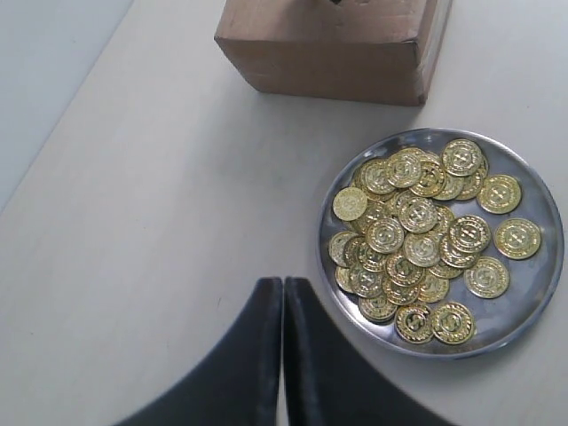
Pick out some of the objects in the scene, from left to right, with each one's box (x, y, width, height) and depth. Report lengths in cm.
1. brown cardboard box: [215, 0, 236, 106]; 35.9 cm
2. round metal tray: [317, 129, 247, 230]; 34.8 cm
3. gold coin: [328, 232, 30, 35]; 40.9 cm
4. gold coin: [333, 187, 34, 34]; 41.5 cm
5. gold coin: [358, 293, 40, 29]; 38.3 cm
6. gold coin: [367, 218, 38, 36]; 39.7 cm
7. gold coin: [382, 278, 38, 28]; 38.2 cm
8. gold coin: [385, 252, 39, 35]; 38.6 cm
9. gold coin: [387, 153, 35, 35]; 40.7 cm
10. gold coin: [395, 304, 38, 40]; 37.1 cm
11. gold coin: [403, 233, 37, 35]; 38.5 cm
12. gold coin: [410, 160, 36, 37]; 39.7 cm
13. gold coin: [418, 272, 31, 32]; 37.6 cm
14. gold coin: [431, 302, 45, 42]; 36.2 cm
15. gold coin: [439, 236, 40, 33]; 37.5 cm
16. gold coin: [442, 139, 41, 38]; 39.2 cm
17. gold coin: [448, 215, 43, 38]; 37.6 cm
18. gold coin: [464, 256, 45, 43]; 36.2 cm
19. gold coin: [477, 175, 45, 39]; 37.6 cm
20. gold coin: [493, 218, 48, 42]; 36.1 cm

